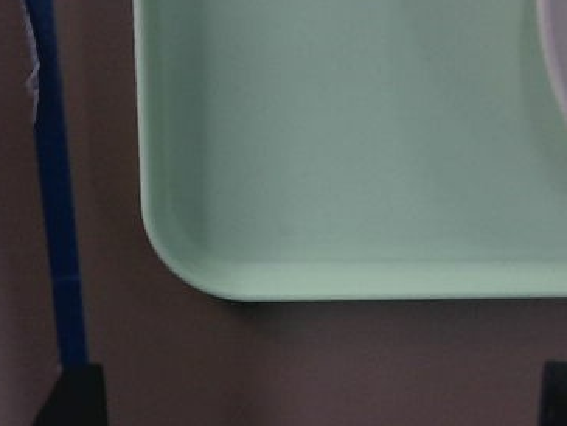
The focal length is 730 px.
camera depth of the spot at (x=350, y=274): 26.3 centimeters
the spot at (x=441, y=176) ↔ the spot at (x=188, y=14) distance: 10.4 centimeters
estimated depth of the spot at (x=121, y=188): 24.4 centimeters
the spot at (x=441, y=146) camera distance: 25.4 centimeters
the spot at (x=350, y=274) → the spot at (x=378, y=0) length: 9.5 centimeters
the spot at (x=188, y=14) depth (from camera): 22.6 centimeters
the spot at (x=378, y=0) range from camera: 23.4 centimeters
